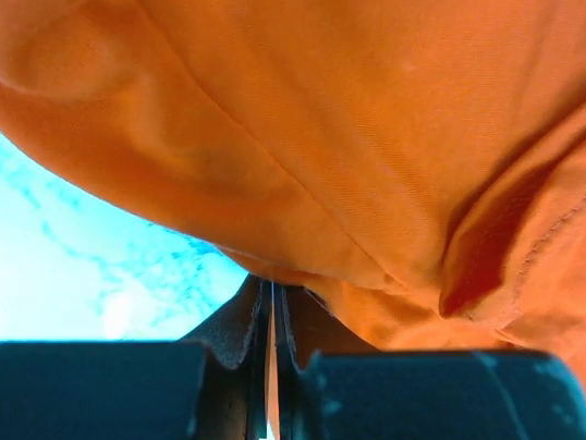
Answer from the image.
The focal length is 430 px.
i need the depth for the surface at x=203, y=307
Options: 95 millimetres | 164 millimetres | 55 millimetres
164 millimetres
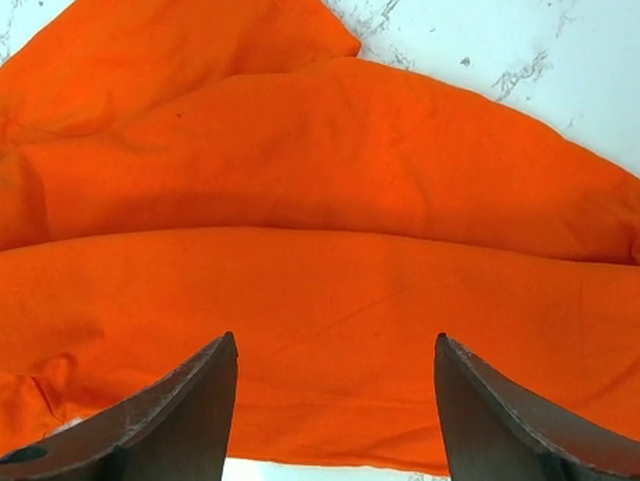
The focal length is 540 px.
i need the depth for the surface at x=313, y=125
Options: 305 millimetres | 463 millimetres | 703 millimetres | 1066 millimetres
305 millimetres
